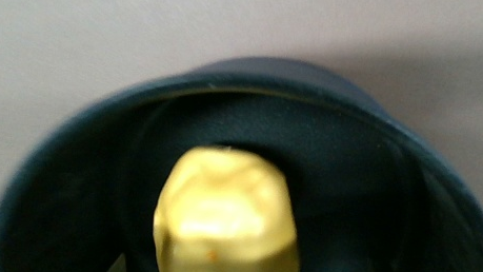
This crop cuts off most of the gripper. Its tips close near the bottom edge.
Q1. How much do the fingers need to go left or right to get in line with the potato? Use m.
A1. Left: 0.007 m

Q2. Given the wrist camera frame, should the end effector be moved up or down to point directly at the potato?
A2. Up

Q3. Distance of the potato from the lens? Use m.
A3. 0.153 m

